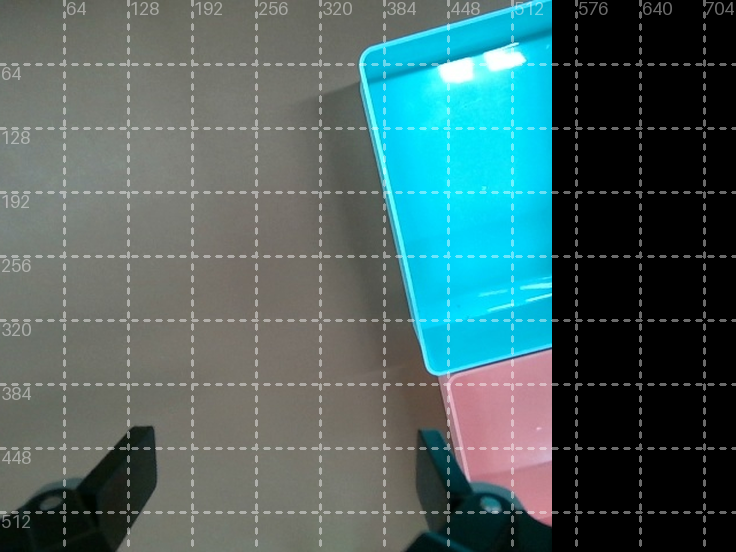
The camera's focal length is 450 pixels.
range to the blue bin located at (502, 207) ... 0.513 meters
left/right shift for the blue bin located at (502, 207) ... right by 0.226 meters
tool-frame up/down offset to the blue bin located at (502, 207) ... up by 0.100 meters
